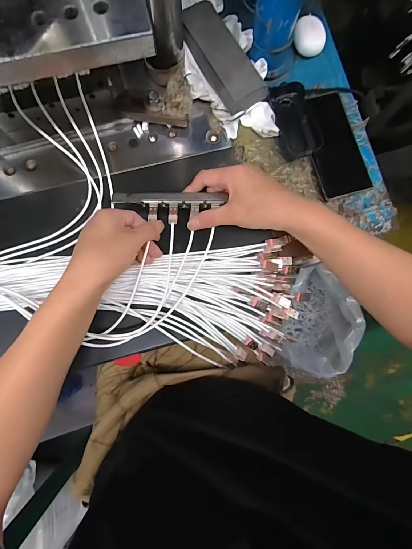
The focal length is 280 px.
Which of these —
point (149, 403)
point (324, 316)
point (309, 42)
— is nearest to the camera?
point (309, 42)

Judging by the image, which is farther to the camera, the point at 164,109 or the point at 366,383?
the point at 366,383

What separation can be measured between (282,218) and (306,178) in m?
0.119

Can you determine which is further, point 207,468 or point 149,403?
point 149,403

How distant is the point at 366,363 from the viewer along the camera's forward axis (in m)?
1.239

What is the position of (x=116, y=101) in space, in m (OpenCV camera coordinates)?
(-0.125, -0.241, 0.395)

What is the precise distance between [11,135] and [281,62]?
0.415 m

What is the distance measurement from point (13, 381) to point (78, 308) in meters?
0.089

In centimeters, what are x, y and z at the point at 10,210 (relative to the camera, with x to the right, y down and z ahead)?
(-31.3, -10.3, 45.4)

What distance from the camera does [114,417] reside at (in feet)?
1.588

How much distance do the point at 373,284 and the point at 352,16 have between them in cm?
157.5

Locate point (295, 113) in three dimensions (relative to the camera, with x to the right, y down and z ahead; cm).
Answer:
(13.3, -24.0, 42.1)

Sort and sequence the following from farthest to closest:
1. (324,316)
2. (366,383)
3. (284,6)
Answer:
1. (366,383)
2. (324,316)
3. (284,6)

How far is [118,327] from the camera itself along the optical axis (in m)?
0.377

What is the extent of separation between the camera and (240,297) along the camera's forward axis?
38.5 cm

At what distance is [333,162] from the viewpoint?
44.3 centimetres

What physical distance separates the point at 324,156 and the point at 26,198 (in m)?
0.484

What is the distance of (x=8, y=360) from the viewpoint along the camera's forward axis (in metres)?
0.278

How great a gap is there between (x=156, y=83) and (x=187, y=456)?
1.673ft

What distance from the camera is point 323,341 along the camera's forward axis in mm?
1020

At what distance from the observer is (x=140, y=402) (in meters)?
0.502

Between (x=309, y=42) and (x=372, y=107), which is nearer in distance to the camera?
(x=309, y=42)

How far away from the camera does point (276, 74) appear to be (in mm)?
430
